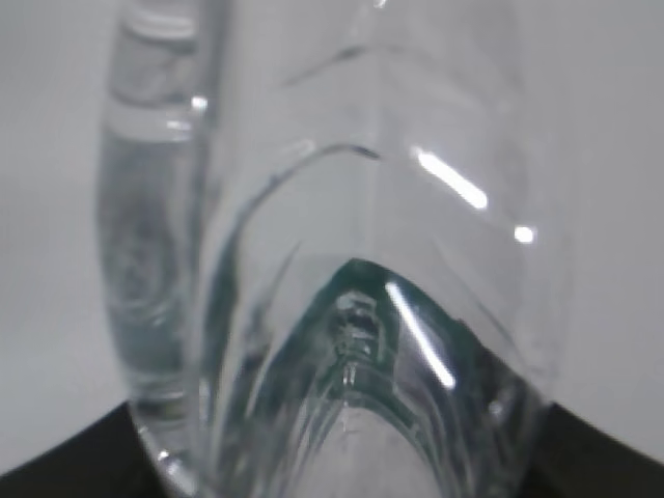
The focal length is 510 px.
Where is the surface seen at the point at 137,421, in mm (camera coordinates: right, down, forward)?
(-30, 29, 78)

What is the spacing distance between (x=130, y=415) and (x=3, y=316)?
0.19m

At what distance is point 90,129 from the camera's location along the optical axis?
256mm

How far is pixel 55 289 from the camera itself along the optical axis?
25.8 cm

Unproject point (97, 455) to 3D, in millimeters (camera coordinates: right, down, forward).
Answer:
(-31, 30, 68)

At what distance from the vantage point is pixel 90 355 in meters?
0.29

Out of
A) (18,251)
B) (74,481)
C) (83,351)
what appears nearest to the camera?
(74,481)

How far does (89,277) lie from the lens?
27.9 cm

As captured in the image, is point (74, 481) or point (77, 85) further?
point (77, 85)

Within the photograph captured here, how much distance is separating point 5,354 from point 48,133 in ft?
0.34

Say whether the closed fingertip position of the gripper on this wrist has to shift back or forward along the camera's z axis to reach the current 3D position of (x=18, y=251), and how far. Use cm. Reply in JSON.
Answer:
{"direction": "forward", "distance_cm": 11.0}

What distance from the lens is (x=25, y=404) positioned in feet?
0.84

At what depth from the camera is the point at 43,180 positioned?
236mm

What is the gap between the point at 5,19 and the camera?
0.20 meters

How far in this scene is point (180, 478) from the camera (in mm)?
78

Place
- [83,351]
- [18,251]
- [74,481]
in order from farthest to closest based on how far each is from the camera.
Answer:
[83,351], [18,251], [74,481]

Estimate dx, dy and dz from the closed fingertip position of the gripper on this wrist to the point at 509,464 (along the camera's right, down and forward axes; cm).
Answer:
(2.6, 0.8, -4.7)

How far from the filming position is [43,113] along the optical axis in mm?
227

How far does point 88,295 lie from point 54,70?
0.12 meters

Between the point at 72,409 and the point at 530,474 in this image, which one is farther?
the point at 72,409

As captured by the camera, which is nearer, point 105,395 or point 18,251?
point 18,251

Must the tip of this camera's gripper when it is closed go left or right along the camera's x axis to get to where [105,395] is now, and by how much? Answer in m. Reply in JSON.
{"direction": "left", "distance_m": 0.140}

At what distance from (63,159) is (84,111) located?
0.084 feet

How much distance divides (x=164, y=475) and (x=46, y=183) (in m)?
0.21

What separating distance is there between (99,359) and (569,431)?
11.43 inches

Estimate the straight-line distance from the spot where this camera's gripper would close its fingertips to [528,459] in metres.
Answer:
0.06

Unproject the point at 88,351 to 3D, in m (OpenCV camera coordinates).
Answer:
(-0.140, 0.069, 0.292)
